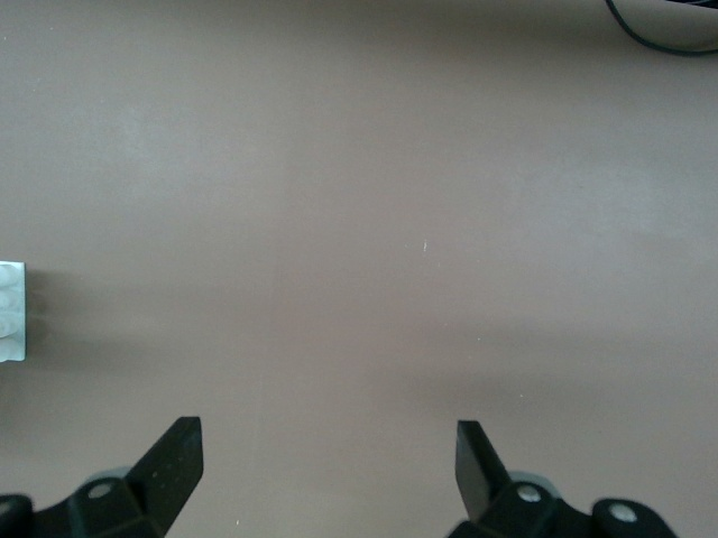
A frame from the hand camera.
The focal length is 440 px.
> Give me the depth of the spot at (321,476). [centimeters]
about 59 cm
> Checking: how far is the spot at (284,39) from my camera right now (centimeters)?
about 53 cm
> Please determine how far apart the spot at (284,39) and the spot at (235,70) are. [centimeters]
about 7 cm
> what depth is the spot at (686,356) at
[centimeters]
about 60 cm
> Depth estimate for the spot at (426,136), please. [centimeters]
about 55 cm
